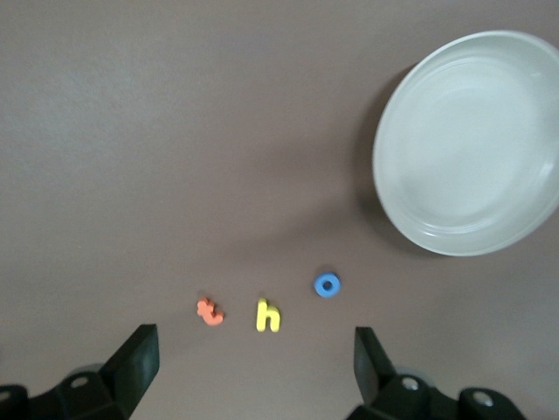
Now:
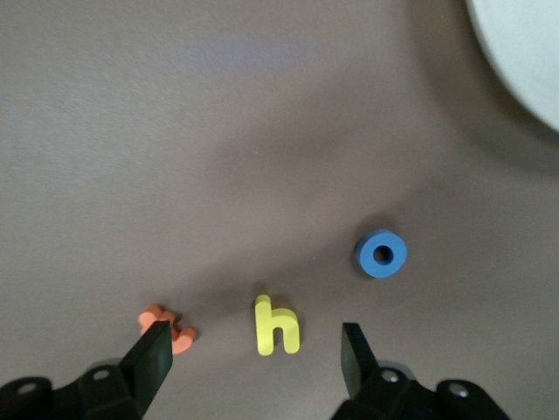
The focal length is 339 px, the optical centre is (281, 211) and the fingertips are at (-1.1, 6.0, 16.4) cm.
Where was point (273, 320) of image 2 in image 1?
[267, 312]
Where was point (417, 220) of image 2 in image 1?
[347, 269]
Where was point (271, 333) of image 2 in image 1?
[265, 319]
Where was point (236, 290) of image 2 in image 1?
[249, 294]
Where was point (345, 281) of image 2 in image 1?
[307, 296]
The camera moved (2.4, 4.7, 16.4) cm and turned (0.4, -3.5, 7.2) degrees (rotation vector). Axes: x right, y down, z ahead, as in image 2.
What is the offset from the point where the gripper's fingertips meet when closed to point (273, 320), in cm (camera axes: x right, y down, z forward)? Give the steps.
Same point in image 1: (267, 312)
Lens distortion: small
Corrected for the turn = (267, 312) rotated by (-0.4, 3.5, -7.2) degrees = (301, 314)
Shift in x = 301 − 273 = 28 px
Pixels from centre = 301 − 281 = 20 px
Depth = (focal length × move right − pixels from centre × move ahead) / shift = (339 × 2.4 − 20 × 16.4) / 28 = (813.6 − 328) / 28 = 485.6 / 28 = 17.3 cm
Right of the camera = (x − centre x) × depth / focal length = (273 − 281) × 17.3 / 339 = -0.4 cm
Down from the camera = (y − centre y) × depth / focal length = (320 − 211) × 17.3 / 339 = 5.6 cm
Offset = (right, down, depth) − fingertips = (-0.4, 5.6, 17.3) − (-1.1, 6.0, 16.4) = (0.7, -0.4, 0.9) cm
If I closed now, would that point be between the fingertips? maybe
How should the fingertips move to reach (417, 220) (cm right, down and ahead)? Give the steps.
Same point in image 1: (347, 269)
Lens distortion: small
Corrected for the turn = (347, 269) rotated by (-0.4, 3.5, -7.2) degrees = (376, 262)
Shift in y = 262 − 220 = 42 px
Pixels from centre = 262 − 211 = 51 px
Depth = (focal length × move down − pixels from centre × move ahead) / shift = (339 × 4.7 − 51 × 16.4) / 42 = (1593.3 − 836.4) / 42 = 756.9 / 42 = 18.0 cm
Right of the camera = (x − centre x) × depth / focal length = (417 − 281) × 18.0 / 339 = 7.2 cm
Down from the camera = (y − centre y) × depth / focal length = (220 − 211) × 18.0 / 339 = 0.5 cm
Offset = (right, down, depth) − fingertips = (7.2, 0.5, 18.0) − (-1.1, 6.0, 16.4) = (8.3, -5.5, 1.6) cm
If I closed now, would that point be between the fingertips? no
